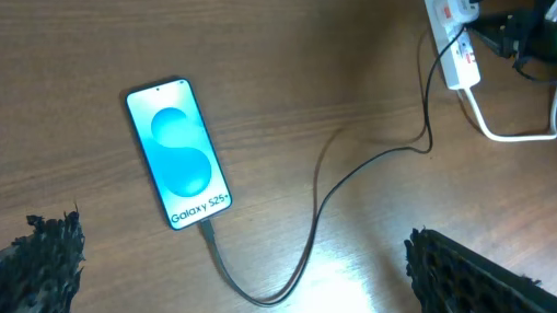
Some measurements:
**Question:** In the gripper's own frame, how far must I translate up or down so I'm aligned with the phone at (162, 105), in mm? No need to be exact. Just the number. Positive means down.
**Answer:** 87

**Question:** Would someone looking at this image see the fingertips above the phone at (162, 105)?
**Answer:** no

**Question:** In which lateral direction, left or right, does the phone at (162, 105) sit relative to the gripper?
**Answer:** left

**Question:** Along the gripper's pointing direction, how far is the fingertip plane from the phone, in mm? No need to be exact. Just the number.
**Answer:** 294

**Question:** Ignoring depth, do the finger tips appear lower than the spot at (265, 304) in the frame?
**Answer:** no

